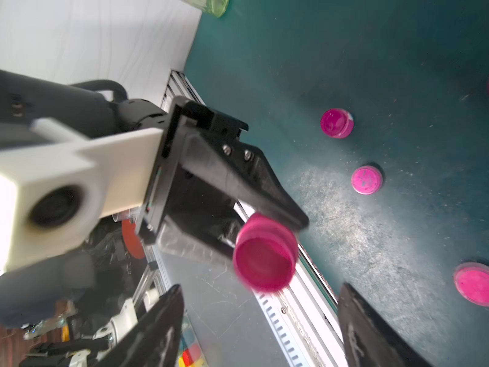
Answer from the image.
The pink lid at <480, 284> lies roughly 0.231 m from the fingertips.
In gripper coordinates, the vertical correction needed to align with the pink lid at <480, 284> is 0.079 m down.
